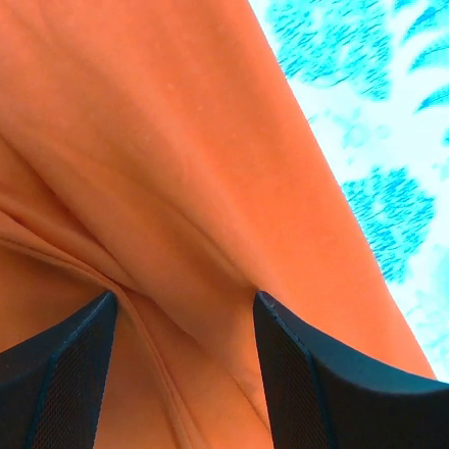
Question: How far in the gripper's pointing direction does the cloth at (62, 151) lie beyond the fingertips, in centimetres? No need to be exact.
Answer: 3 centimetres.

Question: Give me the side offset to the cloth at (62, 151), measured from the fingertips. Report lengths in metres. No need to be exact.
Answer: 0.04 metres to the left.

